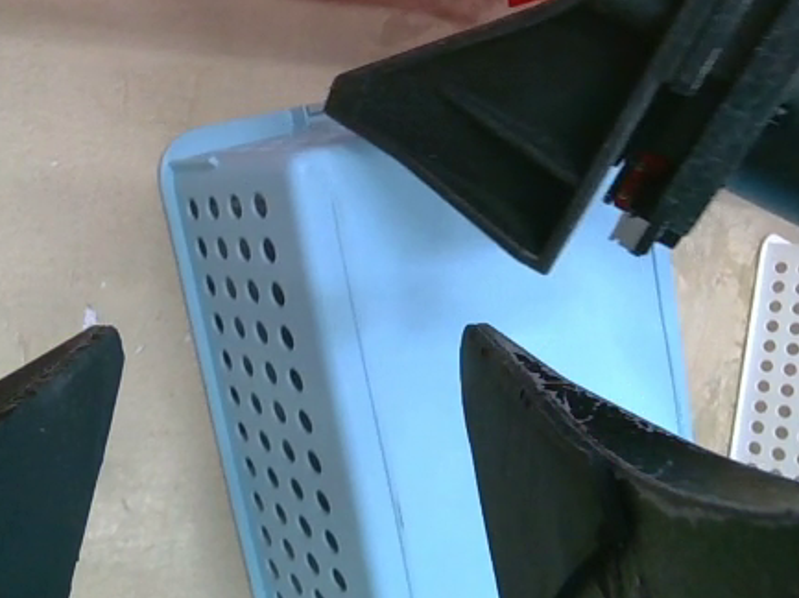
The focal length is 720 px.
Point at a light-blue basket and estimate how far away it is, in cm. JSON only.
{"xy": [333, 277], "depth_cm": 22.1}
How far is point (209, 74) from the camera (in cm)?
28.6
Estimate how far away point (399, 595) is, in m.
0.232
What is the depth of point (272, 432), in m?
0.258
